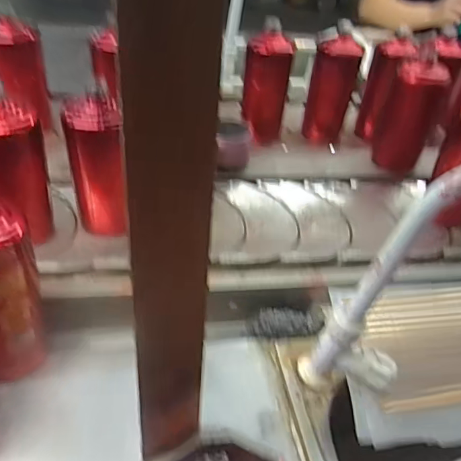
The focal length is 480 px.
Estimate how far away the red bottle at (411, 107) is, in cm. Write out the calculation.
Edges: (433, 40), (382, 168)
Actual size ~ 21.2 cm
Apparent size = sqrt((433 - 382)**2 + (168 - 40)**2) = 138 px
Distance = focal length * actual size / apparent size = 480 * 21.2 / 138 = 73.7 cm
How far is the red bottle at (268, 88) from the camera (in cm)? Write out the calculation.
Edges: (276, 17), (254, 140)
Actual size ~ 21.0 cm
Apparent size = sqrt((276 - 254)**2 + (140 - 17)**2) = 125 px
Distance = focal length * actual size / apparent size = 480 * 21.0 / 125 = 80.6 cm
